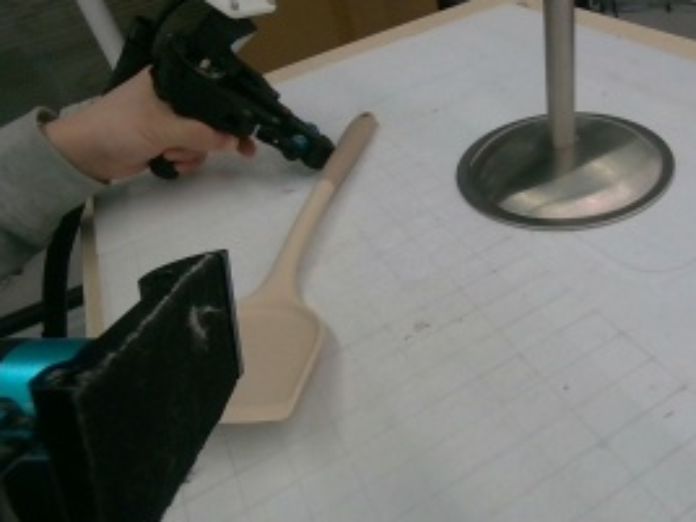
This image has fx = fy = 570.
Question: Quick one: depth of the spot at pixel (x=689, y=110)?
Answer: 39.2 centimetres

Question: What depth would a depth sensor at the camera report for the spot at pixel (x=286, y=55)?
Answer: 215.7 centimetres

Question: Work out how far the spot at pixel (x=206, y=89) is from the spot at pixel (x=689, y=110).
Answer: 35.3 centimetres

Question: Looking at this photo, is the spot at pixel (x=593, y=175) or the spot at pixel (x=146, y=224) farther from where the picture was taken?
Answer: the spot at pixel (x=146, y=224)

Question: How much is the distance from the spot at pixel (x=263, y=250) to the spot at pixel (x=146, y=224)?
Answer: 12.1 centimetres

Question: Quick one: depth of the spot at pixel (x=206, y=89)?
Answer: 40.7 centimetres

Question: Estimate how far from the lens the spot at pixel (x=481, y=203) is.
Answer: 36.5 centimetres

